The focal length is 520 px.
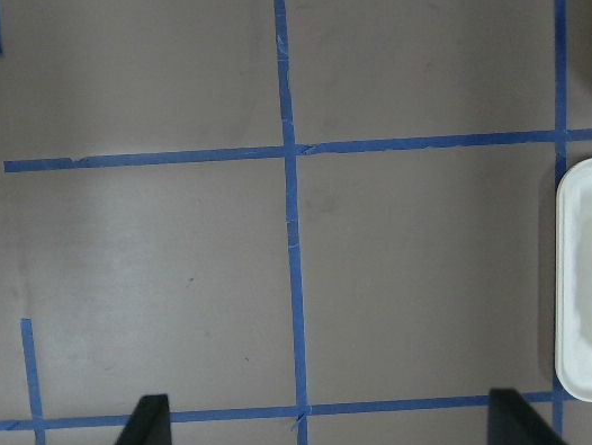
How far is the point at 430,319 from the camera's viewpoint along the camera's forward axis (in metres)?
0.478

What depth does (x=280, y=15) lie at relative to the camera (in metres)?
0.439

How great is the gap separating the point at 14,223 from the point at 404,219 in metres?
0.347

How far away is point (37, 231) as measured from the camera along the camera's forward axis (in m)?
0.461

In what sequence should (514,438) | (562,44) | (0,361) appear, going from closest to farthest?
(514,438), (562,44), (0,361)

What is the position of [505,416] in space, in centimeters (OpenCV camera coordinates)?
(5.4, 5.0, 13.5)

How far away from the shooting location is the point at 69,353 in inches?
18.76

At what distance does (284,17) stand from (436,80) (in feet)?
0.464

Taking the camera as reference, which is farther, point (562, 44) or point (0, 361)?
point (0, 361)

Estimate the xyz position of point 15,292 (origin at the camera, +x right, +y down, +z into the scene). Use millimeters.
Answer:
(-253, 63, 468)

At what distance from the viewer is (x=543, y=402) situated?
491mm

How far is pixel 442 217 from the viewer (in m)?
0.465

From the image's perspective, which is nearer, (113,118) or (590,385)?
(113,118)

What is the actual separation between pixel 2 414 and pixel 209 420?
0.193 metres

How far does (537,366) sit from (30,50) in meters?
0.533

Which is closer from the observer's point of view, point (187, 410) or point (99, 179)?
point (99, 179)

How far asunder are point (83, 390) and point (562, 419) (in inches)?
17.62

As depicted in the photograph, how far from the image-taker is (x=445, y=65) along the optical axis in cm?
44.7

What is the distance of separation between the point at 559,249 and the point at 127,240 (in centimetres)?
38.6

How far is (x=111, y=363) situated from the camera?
0.479m

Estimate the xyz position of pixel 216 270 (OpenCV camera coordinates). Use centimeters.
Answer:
(-7.1, 4.4, 46.9)

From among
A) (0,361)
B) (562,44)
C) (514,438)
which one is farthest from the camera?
(0,361)

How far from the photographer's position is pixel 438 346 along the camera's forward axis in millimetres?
482
